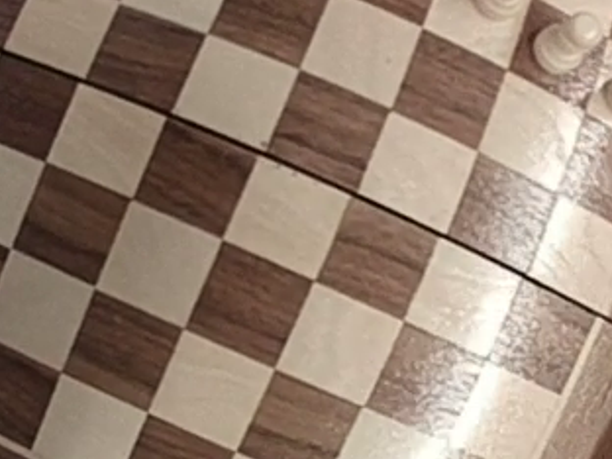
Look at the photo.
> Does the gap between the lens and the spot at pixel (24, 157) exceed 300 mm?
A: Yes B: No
B
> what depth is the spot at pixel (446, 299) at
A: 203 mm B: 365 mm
A
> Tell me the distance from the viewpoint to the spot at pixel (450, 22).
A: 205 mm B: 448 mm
A
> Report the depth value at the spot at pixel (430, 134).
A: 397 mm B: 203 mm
B
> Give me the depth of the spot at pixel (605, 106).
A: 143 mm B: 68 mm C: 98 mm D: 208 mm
D
